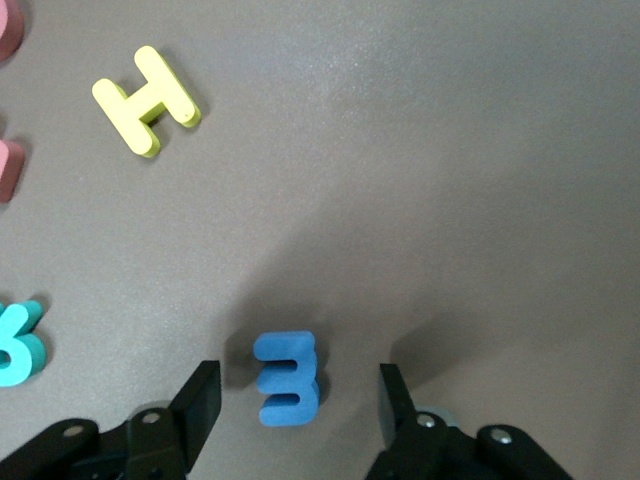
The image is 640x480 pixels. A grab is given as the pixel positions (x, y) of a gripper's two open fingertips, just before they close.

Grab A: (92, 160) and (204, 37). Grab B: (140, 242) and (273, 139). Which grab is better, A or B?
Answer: A

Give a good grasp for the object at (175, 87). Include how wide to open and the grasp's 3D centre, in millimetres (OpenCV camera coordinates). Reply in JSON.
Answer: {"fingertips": [[99, 144], [205, 64]], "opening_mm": 52, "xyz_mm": [-66, -54, 148]}

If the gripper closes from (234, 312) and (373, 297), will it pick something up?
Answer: No

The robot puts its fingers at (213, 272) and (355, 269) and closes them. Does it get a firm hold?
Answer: No

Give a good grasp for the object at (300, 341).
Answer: [[232, 375], [346, 372]]

